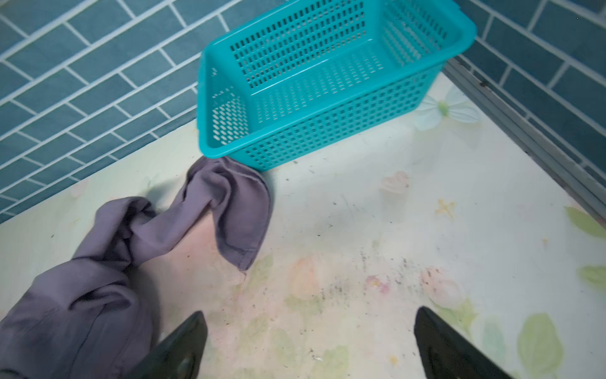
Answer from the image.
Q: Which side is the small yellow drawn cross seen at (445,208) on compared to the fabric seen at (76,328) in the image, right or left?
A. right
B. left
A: A
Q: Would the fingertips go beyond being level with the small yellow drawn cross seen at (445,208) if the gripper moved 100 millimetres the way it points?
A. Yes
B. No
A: B
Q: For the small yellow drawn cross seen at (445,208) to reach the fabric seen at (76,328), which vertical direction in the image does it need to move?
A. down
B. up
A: A
